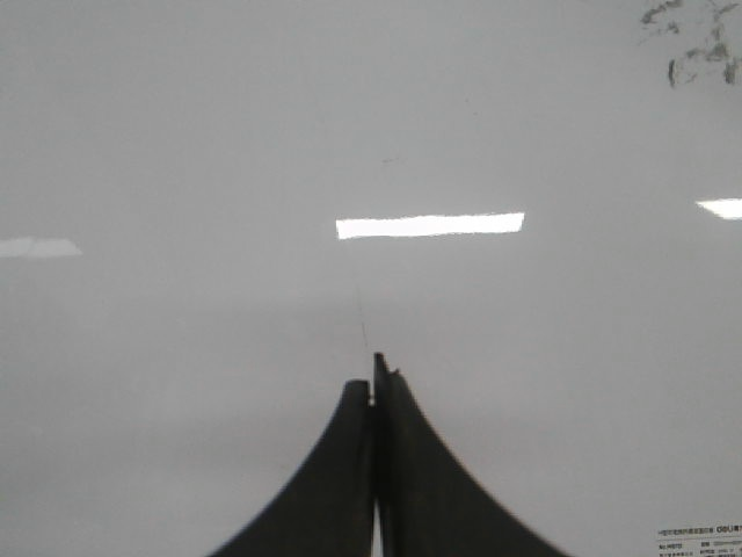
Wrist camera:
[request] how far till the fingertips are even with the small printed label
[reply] about 13 centimetres
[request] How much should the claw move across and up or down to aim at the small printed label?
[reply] right: 17 centimetres; down: 16 centimetres
